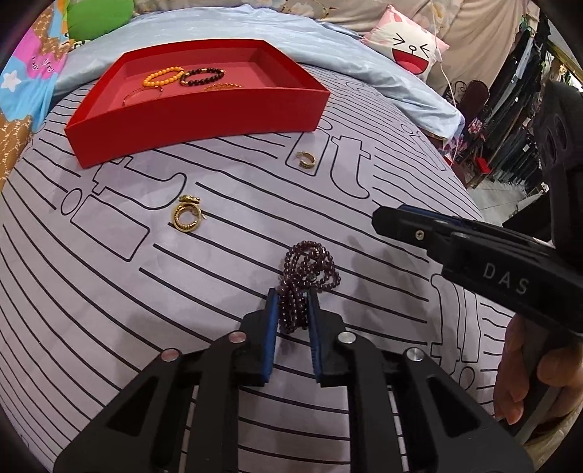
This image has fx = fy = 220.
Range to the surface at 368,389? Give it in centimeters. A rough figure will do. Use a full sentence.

From the lens, the surface at 368,389 is about 5 centimeters away.

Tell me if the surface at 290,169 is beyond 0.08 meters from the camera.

Yes

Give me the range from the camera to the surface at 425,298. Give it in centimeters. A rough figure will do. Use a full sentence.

The camera is separated from the surface at 425,298 by 15 centimeters.

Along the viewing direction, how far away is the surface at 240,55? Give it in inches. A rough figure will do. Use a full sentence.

From the viewpoint of this photo, the surface at 240,55 is 11 inches away.

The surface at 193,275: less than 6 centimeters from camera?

No

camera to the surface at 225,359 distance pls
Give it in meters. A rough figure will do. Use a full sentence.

The estimated depth of the surface at 225,359 from the camera is 0.06 meters.

